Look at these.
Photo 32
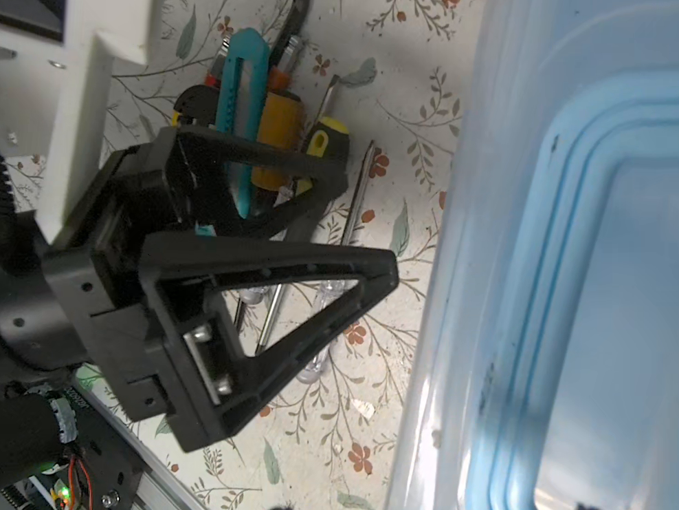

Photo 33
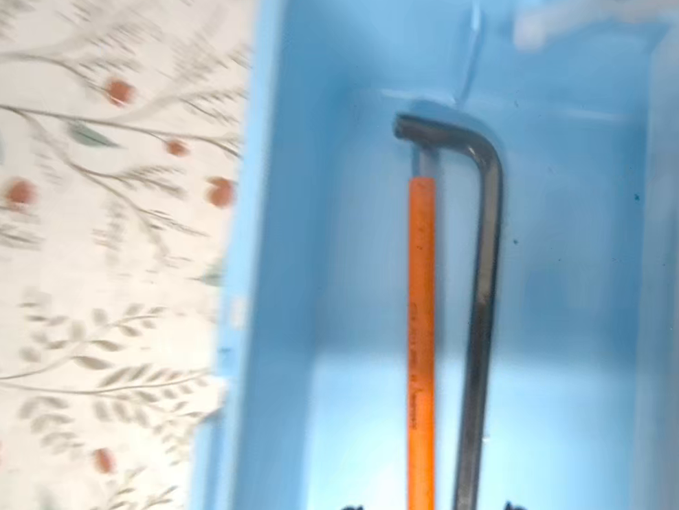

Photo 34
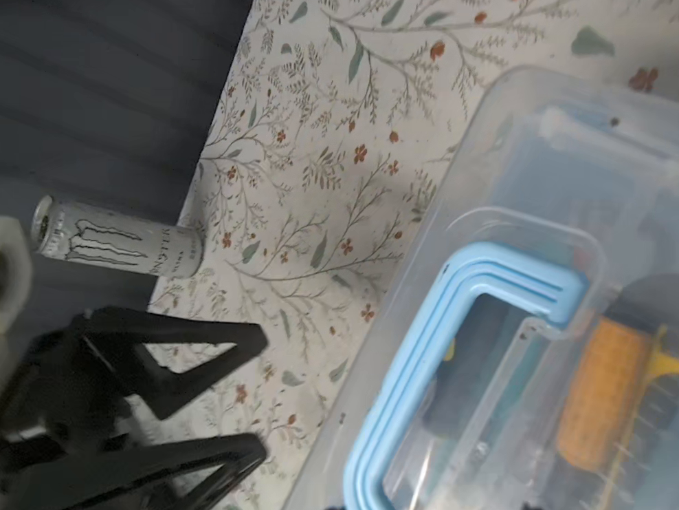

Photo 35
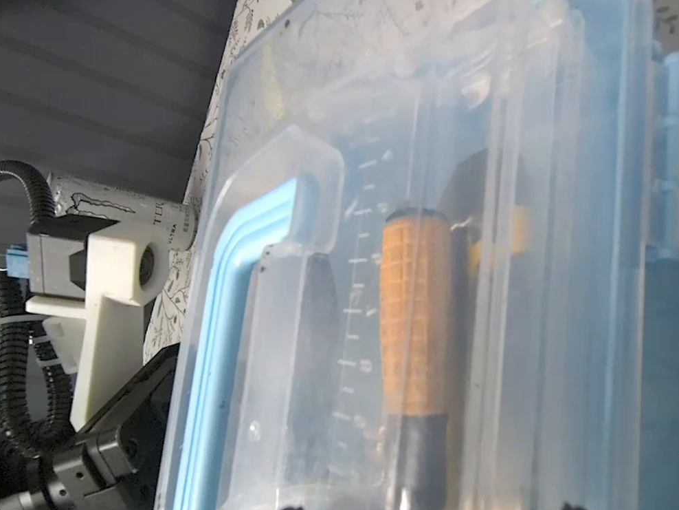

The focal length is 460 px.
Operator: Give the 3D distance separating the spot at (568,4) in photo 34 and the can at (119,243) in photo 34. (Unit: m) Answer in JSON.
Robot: {"result_m": 0.465}
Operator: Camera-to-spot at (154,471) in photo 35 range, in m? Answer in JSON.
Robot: {"result_m": 0.231}
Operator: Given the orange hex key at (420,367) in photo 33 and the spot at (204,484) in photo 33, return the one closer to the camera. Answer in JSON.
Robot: {"result": "spot at (204,484) in photo 33"}
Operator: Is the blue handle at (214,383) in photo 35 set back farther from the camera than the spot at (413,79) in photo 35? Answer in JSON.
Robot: {"result": true}
